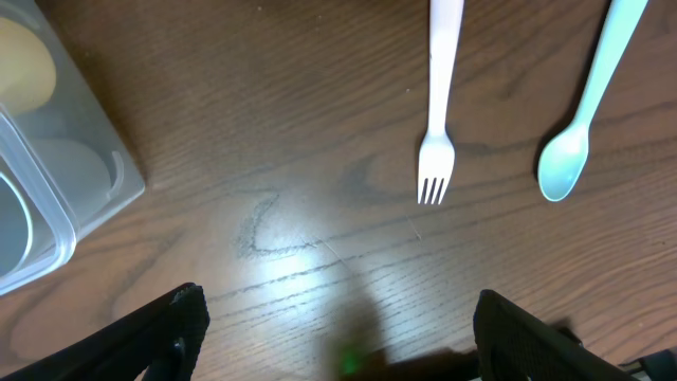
### Would telling the robot to swing its gripper leftward in the camera frame send it away from it or toward it, with respect to the fork located at (436, 153)?
away from it

### Sweeping your eyes across from the right edge, would the container located at (71, 180) be seen before or after the midpoint?
after

